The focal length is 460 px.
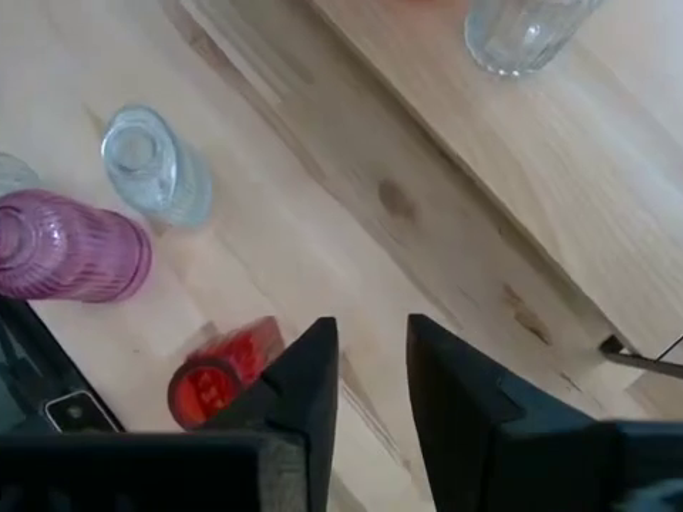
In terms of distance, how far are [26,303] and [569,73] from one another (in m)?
0.405

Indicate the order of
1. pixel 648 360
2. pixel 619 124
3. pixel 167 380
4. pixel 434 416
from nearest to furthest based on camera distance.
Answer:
pixel 434 416, pixel 648 360, pixel 619 124, pixel 167 380

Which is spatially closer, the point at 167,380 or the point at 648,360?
the point at 648,360

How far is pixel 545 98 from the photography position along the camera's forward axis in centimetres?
29.2

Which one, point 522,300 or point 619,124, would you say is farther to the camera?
point 522,300

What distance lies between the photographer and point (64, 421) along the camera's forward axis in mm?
275

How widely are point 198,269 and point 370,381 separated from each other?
0.477 ft

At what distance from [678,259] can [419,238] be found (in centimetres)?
15.6

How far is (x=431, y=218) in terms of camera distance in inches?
13.02

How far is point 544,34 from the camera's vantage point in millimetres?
296

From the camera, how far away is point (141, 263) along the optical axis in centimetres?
31.4

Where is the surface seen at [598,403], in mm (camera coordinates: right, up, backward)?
(175, -101, -318)

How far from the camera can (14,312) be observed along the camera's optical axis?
0.326m

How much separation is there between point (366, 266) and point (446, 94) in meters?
0.125

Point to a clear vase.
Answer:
(154, 162)

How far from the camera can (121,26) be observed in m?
0.346

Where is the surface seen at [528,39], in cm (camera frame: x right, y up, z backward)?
(11.9, 13.8, -29.5)

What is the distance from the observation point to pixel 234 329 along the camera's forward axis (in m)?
0.324
